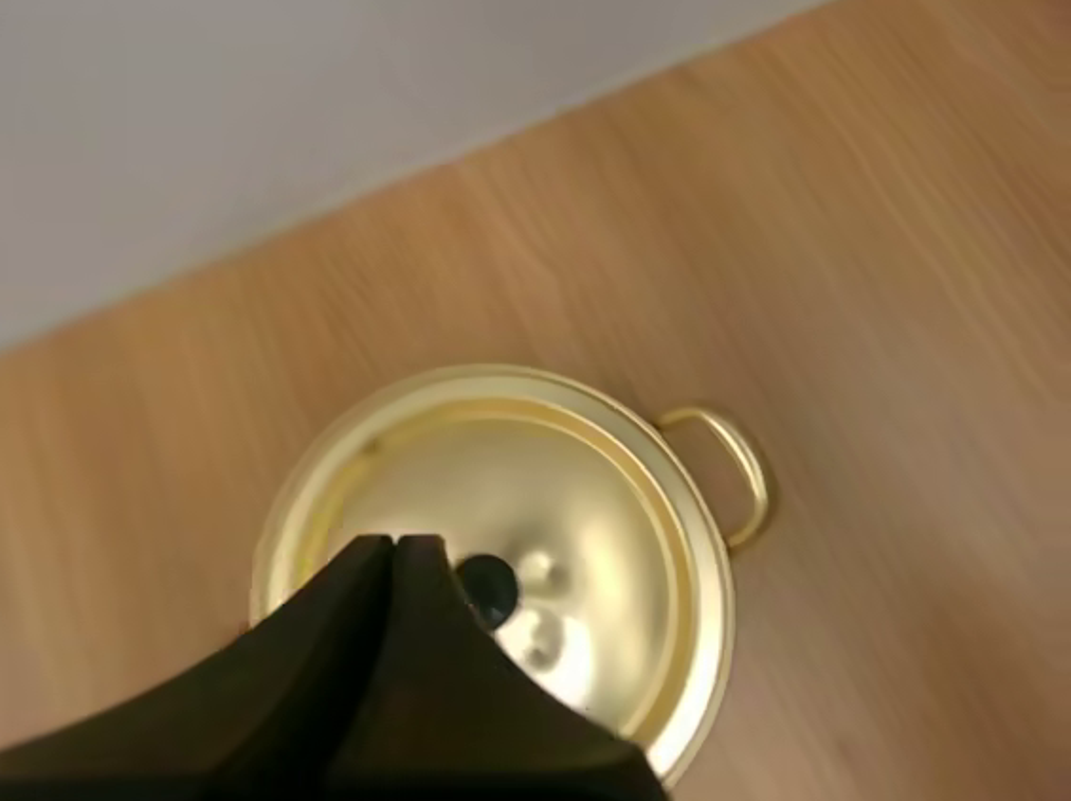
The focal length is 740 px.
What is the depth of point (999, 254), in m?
0.350
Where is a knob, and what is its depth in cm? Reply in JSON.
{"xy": [488, 586], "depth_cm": 23.7}
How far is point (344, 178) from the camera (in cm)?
37.3
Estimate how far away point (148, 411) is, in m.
0.370
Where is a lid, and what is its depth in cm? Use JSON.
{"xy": [579, 529], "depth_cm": 26.7}
